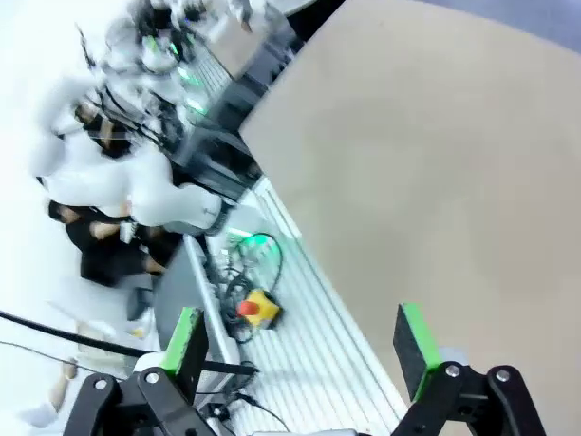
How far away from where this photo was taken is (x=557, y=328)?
308 millimetres

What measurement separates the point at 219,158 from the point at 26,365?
2.235 meters

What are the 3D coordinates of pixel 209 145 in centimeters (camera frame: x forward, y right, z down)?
(253.1, -61.8, -55.1)

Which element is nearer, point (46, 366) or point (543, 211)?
point (543, 211)

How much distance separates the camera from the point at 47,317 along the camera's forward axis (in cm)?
224.4

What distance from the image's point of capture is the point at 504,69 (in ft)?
1.552

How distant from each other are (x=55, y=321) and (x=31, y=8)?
3039mm

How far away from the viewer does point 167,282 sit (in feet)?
4.256

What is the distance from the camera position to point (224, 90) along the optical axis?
191.7cm

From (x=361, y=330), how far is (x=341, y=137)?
40.6cm

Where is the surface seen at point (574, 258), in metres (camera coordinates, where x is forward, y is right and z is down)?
(0.320, 0.354, 0.049)

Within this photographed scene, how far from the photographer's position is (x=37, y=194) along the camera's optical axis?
8.869 feet

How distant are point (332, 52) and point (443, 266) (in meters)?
0.667

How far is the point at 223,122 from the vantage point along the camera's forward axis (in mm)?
2161

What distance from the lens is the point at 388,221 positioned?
559 millimetres

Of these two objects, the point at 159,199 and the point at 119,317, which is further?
the point at 119,317

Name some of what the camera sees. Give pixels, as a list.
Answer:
- robot bases (164, 191)

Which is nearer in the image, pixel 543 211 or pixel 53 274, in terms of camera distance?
pixel 543 211
